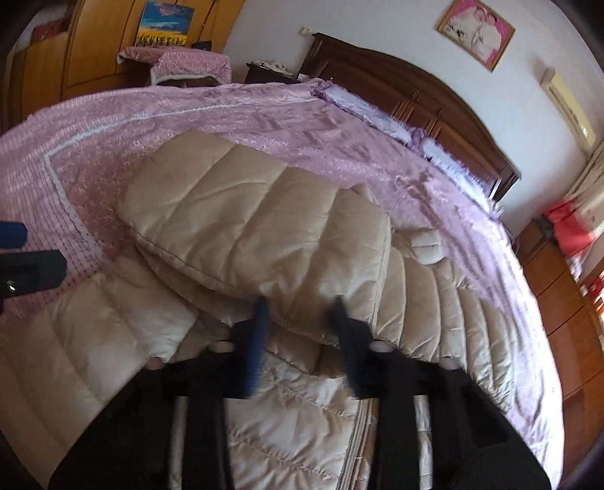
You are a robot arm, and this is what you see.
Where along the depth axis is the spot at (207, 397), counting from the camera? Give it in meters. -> Roughly 0.054 meters
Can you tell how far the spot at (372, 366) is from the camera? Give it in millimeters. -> Roughly 72 millimeters
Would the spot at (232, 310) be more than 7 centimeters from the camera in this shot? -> Yes
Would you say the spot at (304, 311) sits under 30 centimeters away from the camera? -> Yes
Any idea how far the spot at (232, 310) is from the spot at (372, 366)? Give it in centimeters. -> Roughly 8.8 centimeters
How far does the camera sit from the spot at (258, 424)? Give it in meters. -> Roughly 0.101 meters
